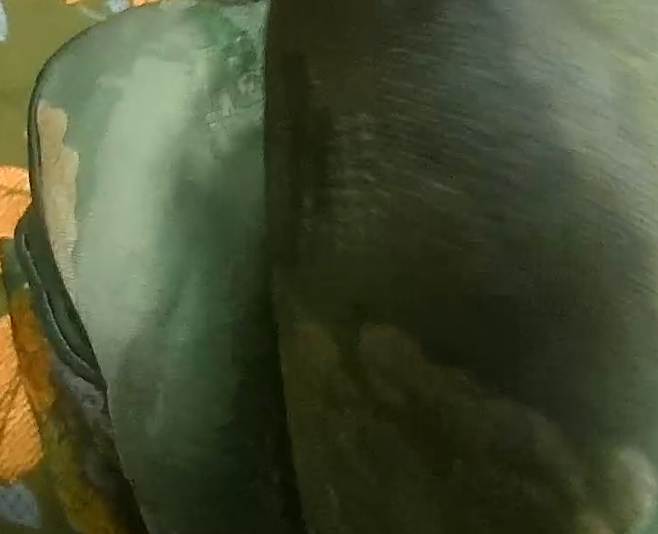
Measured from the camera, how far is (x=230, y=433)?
68mm

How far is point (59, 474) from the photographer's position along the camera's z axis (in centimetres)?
10.1

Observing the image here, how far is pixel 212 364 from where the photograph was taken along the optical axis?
0.225 ft

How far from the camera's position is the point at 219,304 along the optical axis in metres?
0.070

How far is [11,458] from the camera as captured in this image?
0.100 metres

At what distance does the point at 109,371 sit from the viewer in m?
0.070

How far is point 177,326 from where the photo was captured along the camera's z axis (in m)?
0.069

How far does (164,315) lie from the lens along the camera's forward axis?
0.230 ft

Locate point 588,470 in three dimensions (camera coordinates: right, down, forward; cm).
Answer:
(2.1, 1.7, 3.9)

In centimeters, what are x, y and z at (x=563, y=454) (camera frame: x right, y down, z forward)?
(1.9, 1.5, 3.9)

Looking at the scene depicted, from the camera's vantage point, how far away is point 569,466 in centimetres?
3.9
